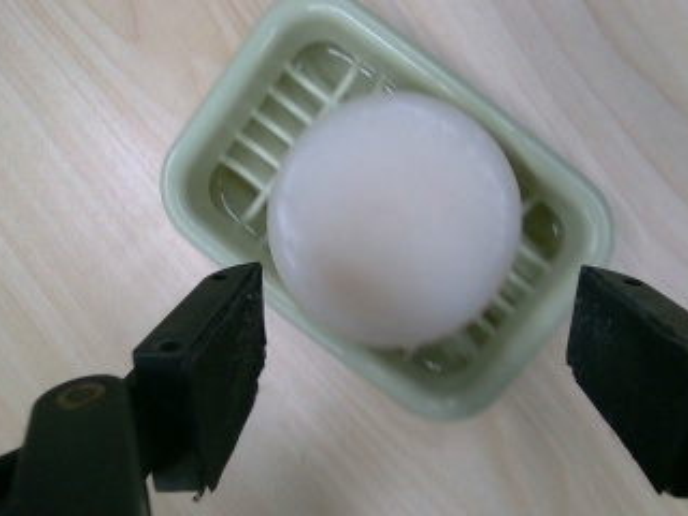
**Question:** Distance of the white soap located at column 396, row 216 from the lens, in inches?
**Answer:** 4.4

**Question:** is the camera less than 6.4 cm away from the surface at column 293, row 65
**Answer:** Nope

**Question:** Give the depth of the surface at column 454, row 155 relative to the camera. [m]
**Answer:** 0.109

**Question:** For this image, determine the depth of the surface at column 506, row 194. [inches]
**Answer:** 4.3

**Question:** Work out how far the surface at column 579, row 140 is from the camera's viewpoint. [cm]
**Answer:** 15.0

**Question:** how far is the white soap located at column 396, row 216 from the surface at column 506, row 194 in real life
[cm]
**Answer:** 2.7

